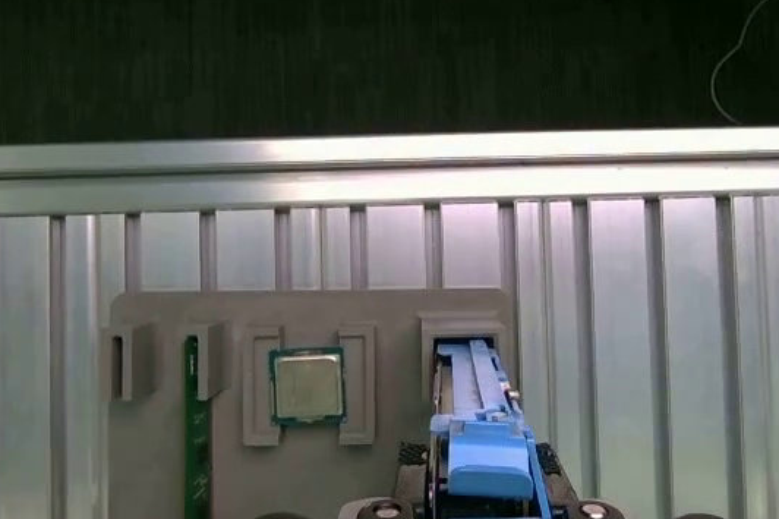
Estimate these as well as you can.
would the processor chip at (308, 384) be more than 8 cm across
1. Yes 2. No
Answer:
2
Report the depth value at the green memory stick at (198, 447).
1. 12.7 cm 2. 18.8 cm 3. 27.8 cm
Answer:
3
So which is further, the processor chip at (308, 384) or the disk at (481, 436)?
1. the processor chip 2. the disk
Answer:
1
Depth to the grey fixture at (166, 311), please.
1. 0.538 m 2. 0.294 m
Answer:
2
